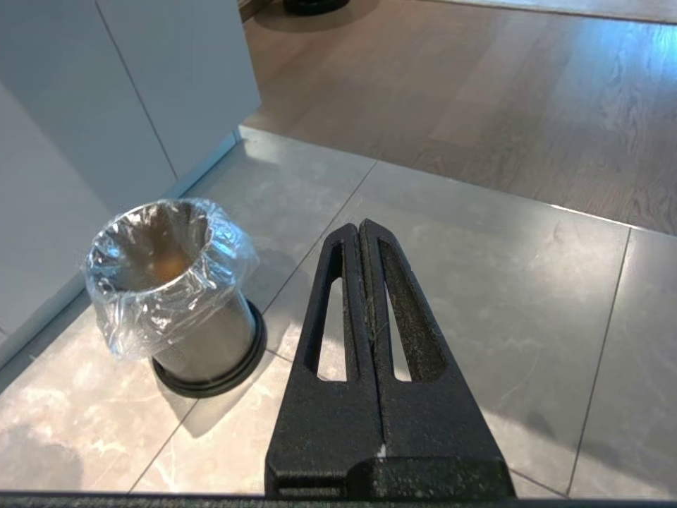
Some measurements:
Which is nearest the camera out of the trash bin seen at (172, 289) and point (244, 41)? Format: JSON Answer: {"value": "trash bin seen at (172, 289)"}
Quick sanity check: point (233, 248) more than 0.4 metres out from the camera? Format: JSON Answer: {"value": true}
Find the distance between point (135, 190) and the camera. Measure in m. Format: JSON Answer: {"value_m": 0.951}
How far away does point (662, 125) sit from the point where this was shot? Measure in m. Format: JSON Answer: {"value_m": 1.157}
